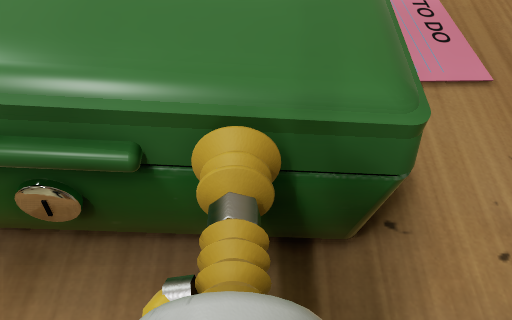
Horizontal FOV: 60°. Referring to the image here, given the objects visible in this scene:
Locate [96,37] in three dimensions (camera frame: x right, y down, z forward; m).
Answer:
(-0.049, -0.038, 0.138)

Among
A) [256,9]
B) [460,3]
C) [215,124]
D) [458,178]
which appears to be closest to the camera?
[215,124]

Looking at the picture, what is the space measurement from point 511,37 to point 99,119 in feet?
0.964

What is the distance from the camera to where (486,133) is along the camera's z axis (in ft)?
0.801

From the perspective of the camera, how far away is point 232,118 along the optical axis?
13.0 centimetres

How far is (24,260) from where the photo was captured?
0.177 metres

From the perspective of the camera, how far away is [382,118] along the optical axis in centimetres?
13.2

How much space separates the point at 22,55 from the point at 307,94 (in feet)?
0.274

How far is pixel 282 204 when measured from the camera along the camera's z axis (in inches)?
6.44

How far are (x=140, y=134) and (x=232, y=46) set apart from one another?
0.130 ft

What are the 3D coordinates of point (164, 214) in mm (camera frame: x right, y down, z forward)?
(-35, 21, 171)

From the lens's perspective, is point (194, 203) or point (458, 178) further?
point (458, 178)

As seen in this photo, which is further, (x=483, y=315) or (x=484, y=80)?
(x=484, y=80)

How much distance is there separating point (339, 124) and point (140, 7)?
78mm

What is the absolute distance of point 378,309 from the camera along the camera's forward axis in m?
0.175

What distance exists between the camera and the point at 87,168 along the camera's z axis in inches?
5.27

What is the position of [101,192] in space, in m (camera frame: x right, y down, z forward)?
(-0.054, 0.011, 0.157)

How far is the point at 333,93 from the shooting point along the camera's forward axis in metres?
0.132

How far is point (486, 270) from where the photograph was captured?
19.0 cm

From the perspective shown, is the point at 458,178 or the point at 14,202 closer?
the point at 14,202

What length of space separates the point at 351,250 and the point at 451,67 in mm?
152

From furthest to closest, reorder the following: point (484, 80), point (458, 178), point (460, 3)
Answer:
point (460, 3) → point (484, 80) → point (458, 178)

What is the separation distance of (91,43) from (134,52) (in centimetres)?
1.4
